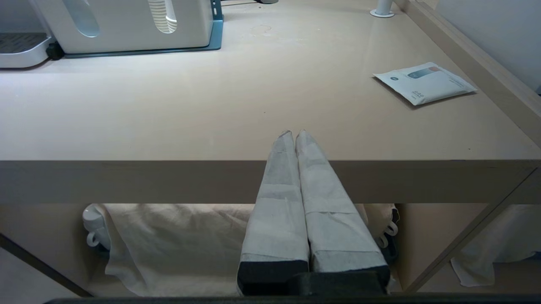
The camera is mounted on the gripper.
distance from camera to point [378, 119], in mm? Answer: 373 mm, roughly.
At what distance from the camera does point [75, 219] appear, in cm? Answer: Depth: 65.2 cm.
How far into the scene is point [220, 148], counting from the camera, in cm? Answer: It's about 33.9 cm away.
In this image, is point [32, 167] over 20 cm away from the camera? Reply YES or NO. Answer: YES
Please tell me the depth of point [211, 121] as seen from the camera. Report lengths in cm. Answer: That's 37.6 cm.
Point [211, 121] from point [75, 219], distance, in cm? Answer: Approximately 51.2 cm.
